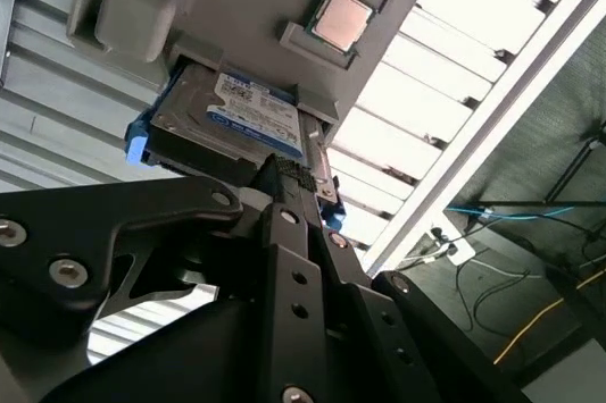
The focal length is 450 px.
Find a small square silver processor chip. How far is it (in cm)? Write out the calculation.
Pixel: (341, 21)
Opposite edges: (321, 8), (362, 33)
Size in the image = sqrt((362 - 321)**2 + (33 - 8)**2) = 48 px
True size ~ 3.3 cm
Depth = focal length * true size / size in the image = 450 * 3.3 / 48 = 30.9 cm
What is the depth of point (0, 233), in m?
0.072
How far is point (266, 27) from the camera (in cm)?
32.5
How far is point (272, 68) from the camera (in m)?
0.340
